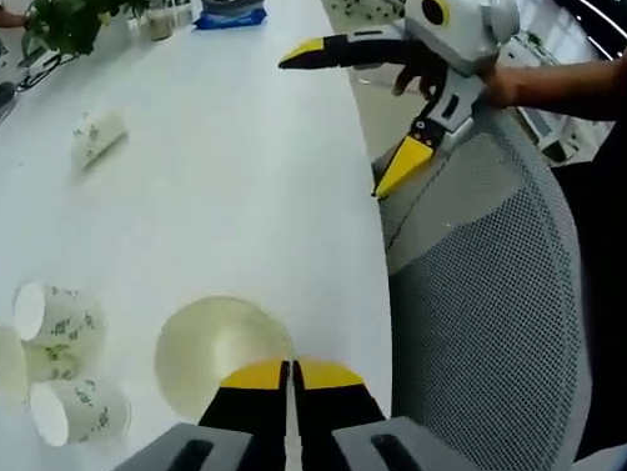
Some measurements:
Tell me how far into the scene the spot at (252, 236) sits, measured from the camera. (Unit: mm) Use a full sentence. The spot at (252, 236) appears at a camera distance of 256mm.
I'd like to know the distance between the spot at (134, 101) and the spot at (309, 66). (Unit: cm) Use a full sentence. Measured in 3D, the distance from the spot at (134, 101) to the spot at (309, 66) is 31.6cm.
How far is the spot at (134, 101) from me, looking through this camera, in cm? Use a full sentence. The estimated depth of the spot at (134, 101) from the camera is 32.0cm.
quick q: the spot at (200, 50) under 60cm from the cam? yep
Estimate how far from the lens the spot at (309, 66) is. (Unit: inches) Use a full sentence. The spot at (309, 66) appears at a camera distance of 8.4in.
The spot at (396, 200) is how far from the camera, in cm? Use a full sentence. The spot at (396, 200) has a depth from the camera of 32.8cm.
